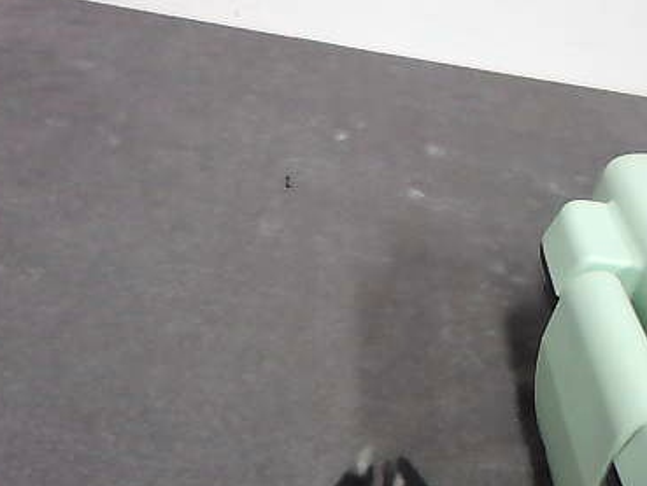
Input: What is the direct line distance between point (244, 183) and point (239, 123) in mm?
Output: 83
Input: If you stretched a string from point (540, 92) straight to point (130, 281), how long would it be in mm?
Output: 436
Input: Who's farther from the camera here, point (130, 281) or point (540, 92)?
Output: point (540, 92)
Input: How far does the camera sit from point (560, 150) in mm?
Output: 564
